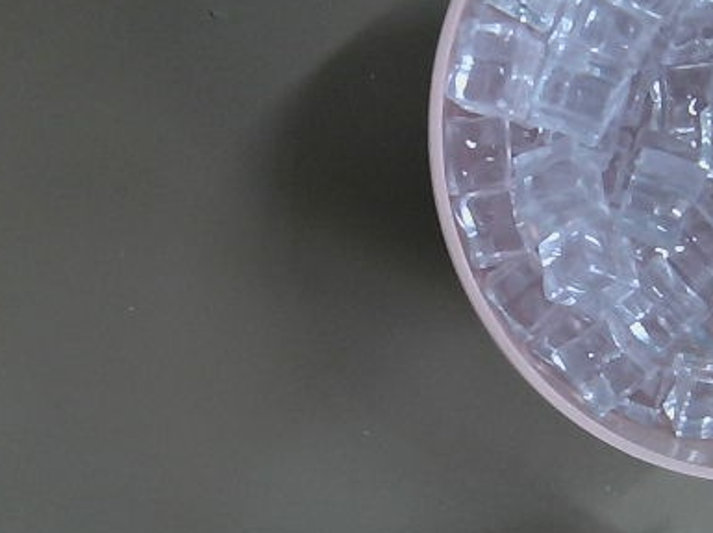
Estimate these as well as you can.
Prompt: In this photo, does the surface at [39, 482] lie less than 23 centimeters from the point the shot was taken from? Write 1 for yes and 0 for no.
Response: 0

Prompt: In terms of distance from the camera, by what margin does the surface at [350, 352] exceed the surface at [660, 221]?
Response: Estimated 5.2 centimeters.

Prompt: Roughly how far is the surface at [199, 128] from the surface at [350, 352] in the actual scene?
Response: Looks like 10.1 centimeters.

Prompt: Estimate the camera's range to the surface at [63, 421].
Response: 32.5 centimeters from the camera.

Prompt: Between the surface at [660, 221] and the surface at [121, 352], what's the distance?
Response: Just about 20.0 centimeters.

